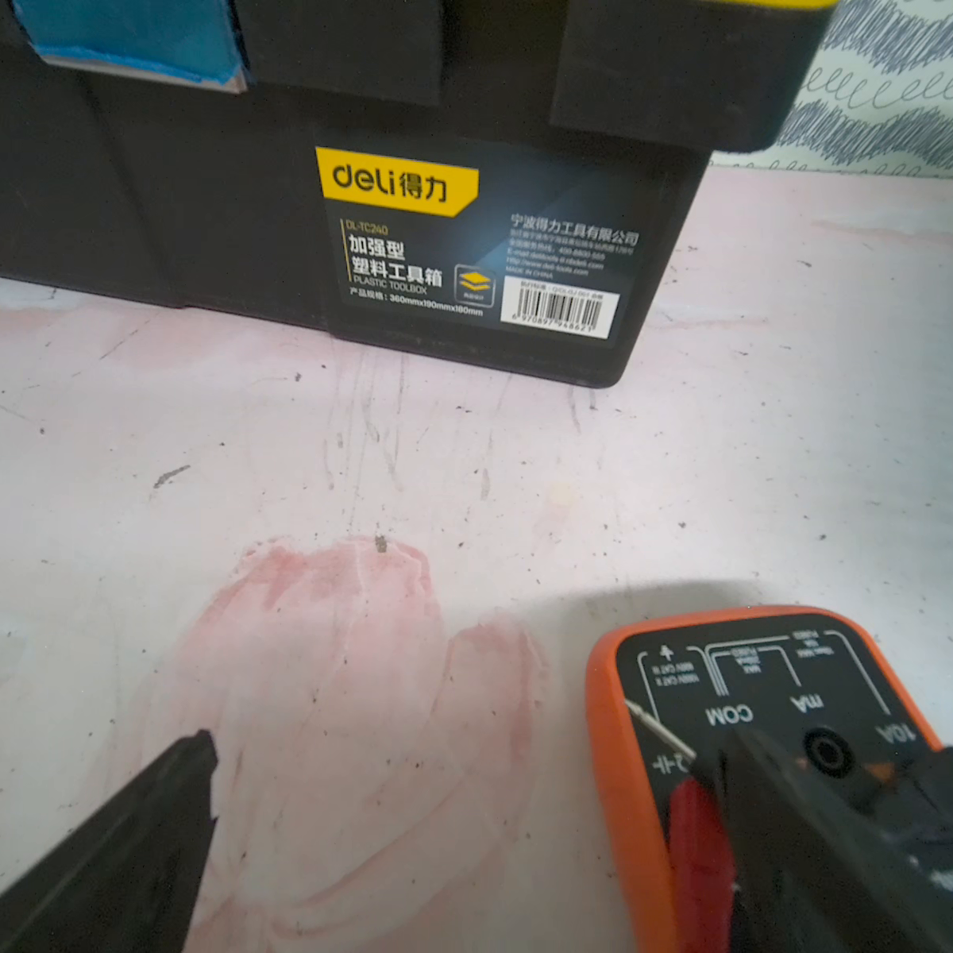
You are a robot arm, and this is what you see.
Question: I need the approach-axis distance from the fingertips to the yellow-lidded black toolbox at pixel (x=214, y=164). Report lengths in cm. No need to be exact. Leave out the unit.
Answer: 15

Question: lateral/vertical alignment correction for the yellow-lidded black toolbox at pixel (x=214, y=164)
Report lengths in cm. No need to be exact. Leave out the unit. Use signs: + is right and down.
Answer: (-9, -9)

